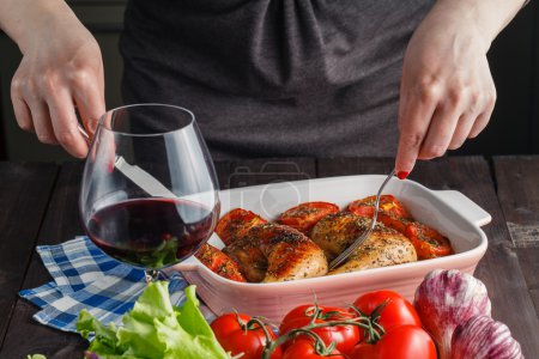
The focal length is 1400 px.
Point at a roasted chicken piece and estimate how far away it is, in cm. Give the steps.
Position in the image: (369, 250)
Endpoints: (312, 231), (416, 256)
Size in pixels = sqrt((416 - 312)^2 + (256 - 231)^2) = 107 px
True size: about 10.5 cm
Distance = focal length * true size / size in pixels = 1400 * 10.5 / 107 = 137.4 cm
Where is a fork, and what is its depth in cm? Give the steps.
Position in the image: (365, 233)
Endpoints: (331, 269), (394, 170)
Size in pixels = sqrt((394 - 331)^2 + (269 - 170)^2) = 117 px
True size: about 11.6 cm
Distance = focal length * true size / size in pixels = 1400 * 11.6 / 117 = 138.8 cm
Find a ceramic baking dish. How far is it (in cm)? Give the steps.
Position in the image: (343, 285)
Endpoints: (182, 273), (489, 215)
Size in pixels = sqrt((489 - 182)^2 + (273 - 215)^2) = 312 px
True size: about 30.8 cm
Distance = focal length * true size / size in pixels = 1400 * 30.8 / 312 = 138.2 cm
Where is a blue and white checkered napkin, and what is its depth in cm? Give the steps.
Position in the image: (91, 285)
Endpoints: (19, 292), (211, 314)
Size in pixels = sqrt((211 - 19)^2 + (314 - 292)^2) = 193 px
True size: about 19.5 cm
Distance = focal length * true size / size in pixels = 1400 * 19.5 / 193 = 141.5 cm
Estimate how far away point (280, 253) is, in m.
1.355
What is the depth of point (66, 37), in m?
1.362
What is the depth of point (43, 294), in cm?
139.3
